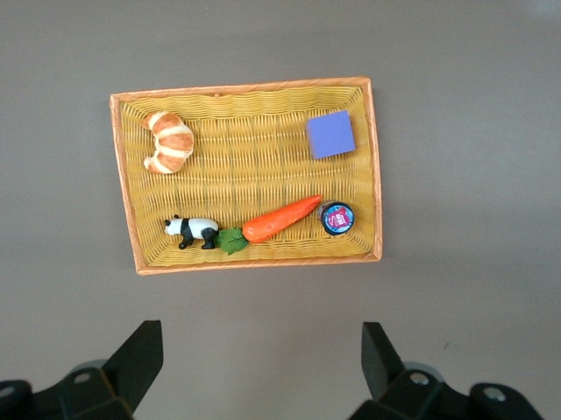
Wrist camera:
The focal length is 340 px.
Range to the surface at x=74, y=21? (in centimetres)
Around 55.2 centimetres.
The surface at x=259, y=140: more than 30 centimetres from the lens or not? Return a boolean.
True
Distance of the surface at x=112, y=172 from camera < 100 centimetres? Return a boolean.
True
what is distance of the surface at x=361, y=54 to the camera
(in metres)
That's 0.556 metres.
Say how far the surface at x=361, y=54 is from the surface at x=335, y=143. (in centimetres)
Roughly 17.0 centimetres in a straight line.
